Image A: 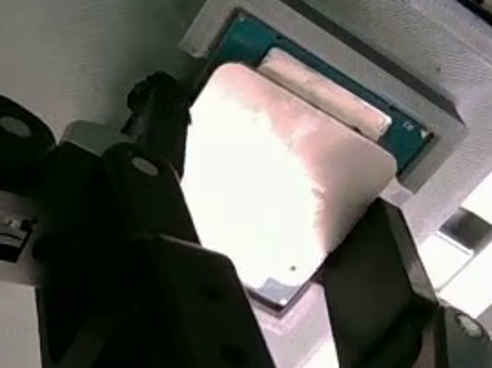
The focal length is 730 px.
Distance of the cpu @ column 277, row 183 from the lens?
14.8 cm
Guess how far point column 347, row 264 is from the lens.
15.3 cm
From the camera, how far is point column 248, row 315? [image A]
9.2 cm
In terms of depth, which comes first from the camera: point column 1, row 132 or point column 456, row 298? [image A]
point column 1, row 132
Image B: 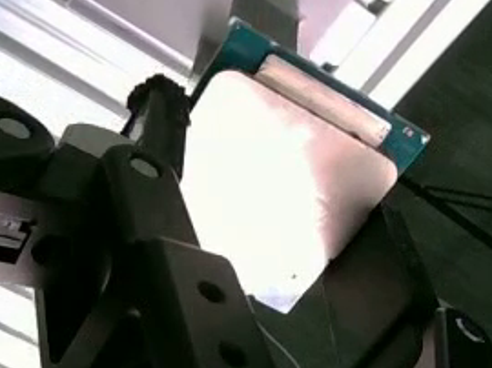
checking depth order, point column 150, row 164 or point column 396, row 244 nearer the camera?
point column 150, row 164
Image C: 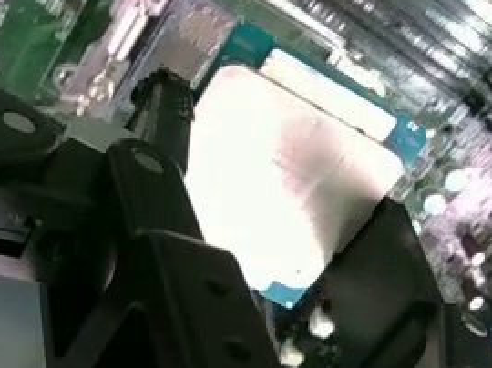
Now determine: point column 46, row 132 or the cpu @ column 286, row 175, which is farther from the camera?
the cpu @ column 286, row 175
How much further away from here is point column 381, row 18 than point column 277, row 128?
10.4 cm
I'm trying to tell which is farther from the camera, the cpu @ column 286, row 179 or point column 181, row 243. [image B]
the cpu @ column 286, row 179
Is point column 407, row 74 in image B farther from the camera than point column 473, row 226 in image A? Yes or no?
yes
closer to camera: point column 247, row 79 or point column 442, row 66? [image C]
point column 247, row 79
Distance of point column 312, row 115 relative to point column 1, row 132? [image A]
6.0 cm
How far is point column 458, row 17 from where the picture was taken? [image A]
12.2 cm
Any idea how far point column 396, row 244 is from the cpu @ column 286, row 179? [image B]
2.5 cm
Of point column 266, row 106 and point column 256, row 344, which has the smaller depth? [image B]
point column 256, row 344
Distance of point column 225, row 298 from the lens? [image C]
8.7 cm
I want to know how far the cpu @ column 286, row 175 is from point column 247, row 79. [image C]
2.3 cm
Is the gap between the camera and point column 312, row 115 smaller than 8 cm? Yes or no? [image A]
no
